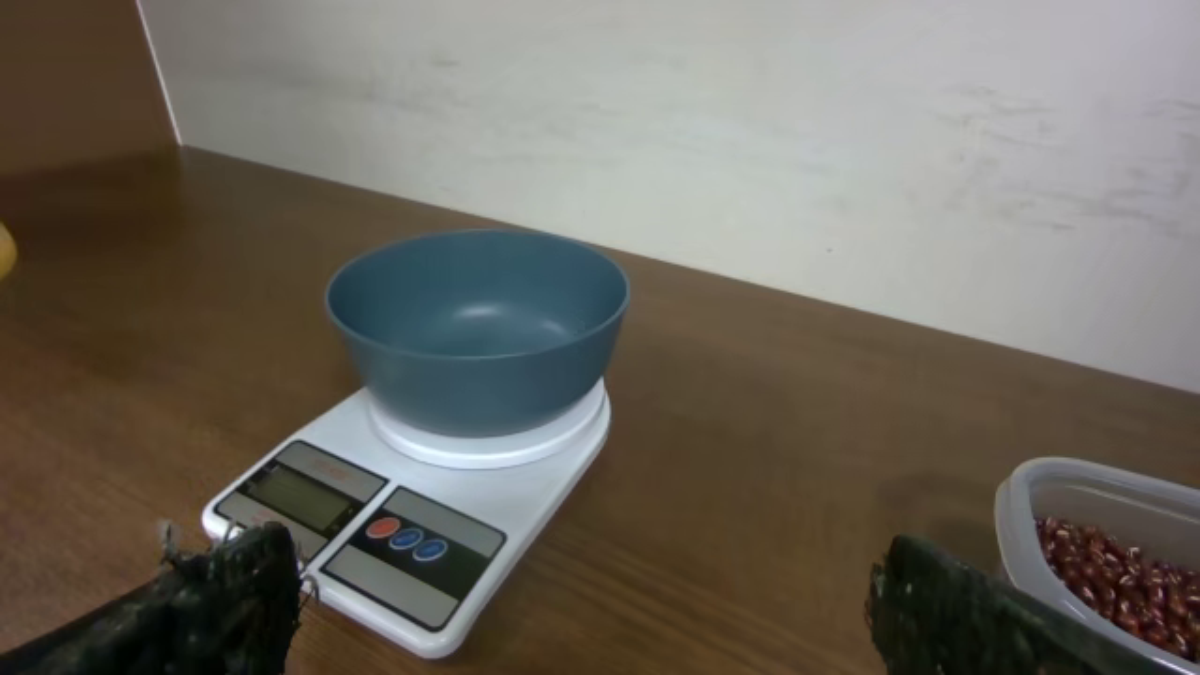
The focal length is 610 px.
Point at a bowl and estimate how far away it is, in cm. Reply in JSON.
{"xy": [477, 312], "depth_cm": 42.4}
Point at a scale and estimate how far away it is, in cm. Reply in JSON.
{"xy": [415, 509], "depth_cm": 30.4}
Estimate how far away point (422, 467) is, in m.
0.327
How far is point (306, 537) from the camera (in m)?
0.291
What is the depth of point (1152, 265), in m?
0.480
